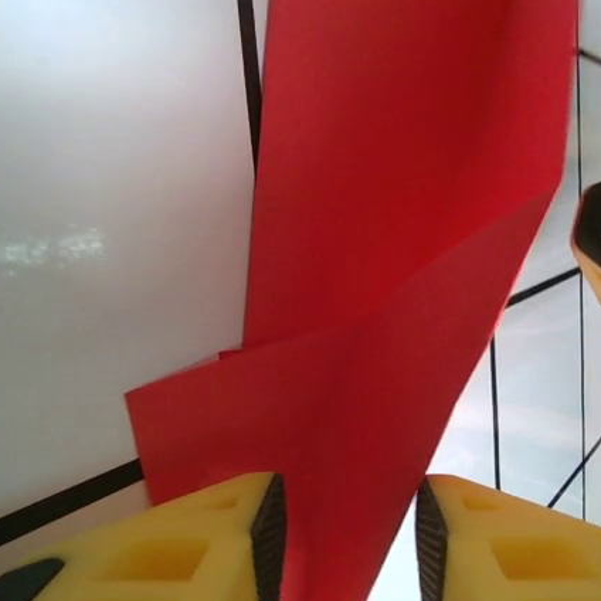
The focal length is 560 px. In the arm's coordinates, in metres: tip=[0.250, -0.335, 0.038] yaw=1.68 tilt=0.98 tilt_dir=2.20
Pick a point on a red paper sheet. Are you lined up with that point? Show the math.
Red paper sheet: pixel (420, 65)
Where the gripper would land if lowered vertically: (249, 468)
Offset right in the image ≈ 0.057 m
Offset up in the image ≈ 0.093 m
Image right, in the arm's axes = (cos(yaw), sin(yaw)) = (cos(1.68), sin(1.68)) = (-0.109, 0.994)
Image up, in the arm's axes = (-sin(yaw), cos(yaw)) = (-0.994, -0.109)
Move = offset right * image right + offset up * image up = 0.057 * (-0.109, 0.994) + 0.093 * (-0.994, -0.109) = (-0.099, 0.047) m
Target = tip + move = (0.250, -0.335) + (-0.099, 0.047) = (0.151, -0.288) m
Distance to move = sqrt((-0.099)^2 + 0.047^2) = 0.110 m
Lined up (within 0.02 m)? 0.110 >= 0.02, so no
